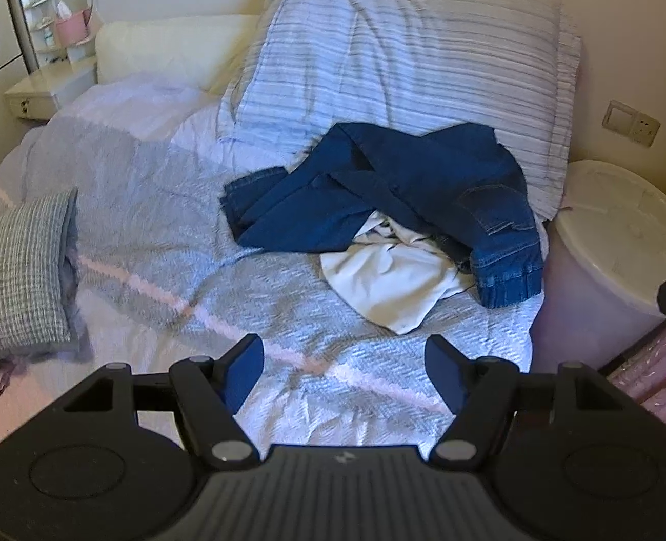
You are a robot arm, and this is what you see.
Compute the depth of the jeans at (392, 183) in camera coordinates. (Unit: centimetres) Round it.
around 67 centimetres

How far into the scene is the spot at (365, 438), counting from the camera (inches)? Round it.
around 18 inches

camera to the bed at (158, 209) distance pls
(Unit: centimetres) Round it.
around 73 centimetres

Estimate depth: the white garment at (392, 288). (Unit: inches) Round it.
around 23 inches

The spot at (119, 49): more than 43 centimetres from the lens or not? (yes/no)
yes

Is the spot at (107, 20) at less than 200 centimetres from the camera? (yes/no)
yes

